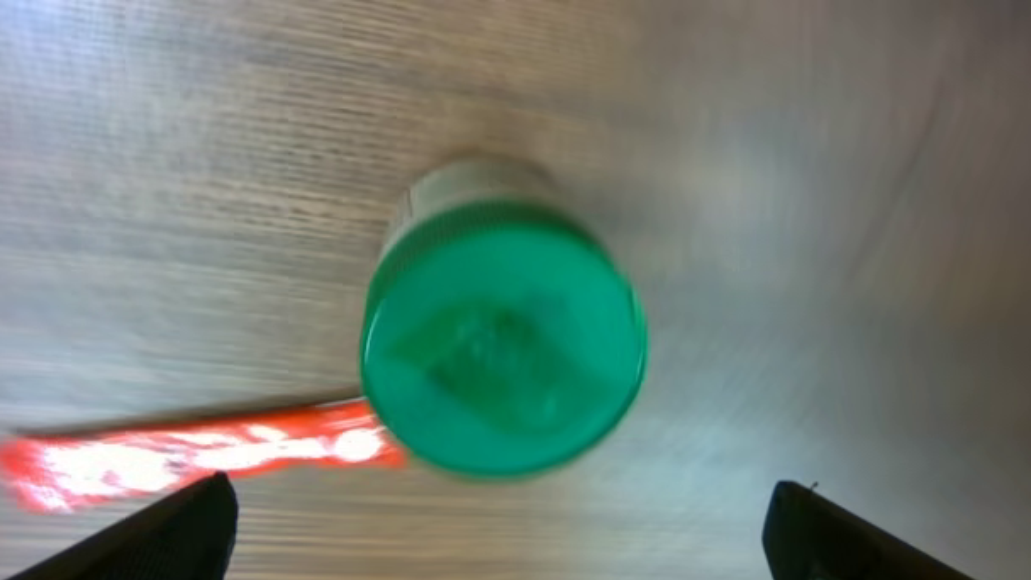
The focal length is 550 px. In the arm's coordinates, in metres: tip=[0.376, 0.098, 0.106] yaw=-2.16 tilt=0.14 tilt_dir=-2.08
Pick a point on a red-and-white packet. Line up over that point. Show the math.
Red-and-white packet: pixel (66, 474)
Spot straight below the gripper: (457, 267)
Offset right in the image ≈ -0.158 m
Offset up in the image ≈ -0.082 m
Image right, in the arm's axes = (cos(yaw), sin(yaw)) = (cos(-2.16), sin(-2.16)) = (-0.556, -0.831)
Image up, in the arm's axes = (-sin(yaw), cos(yaw)) = (0.831, -0.556)
Move = offset right · image right + offset up · image up = -0.158 · (-0.556, -0.831) + (-0.082) · (0.831, -0.556) = (0.020, 0.177) m
New position = tip + move = (0.376, 0.098) + (0.020, 0.177) = (0.396, 0.275) m
Length of the move = √(0.020² + 0.177²) = 0.178 m
Lined up to begin with (within 0.02 m)? 0.178 ≥ 0.02, so no
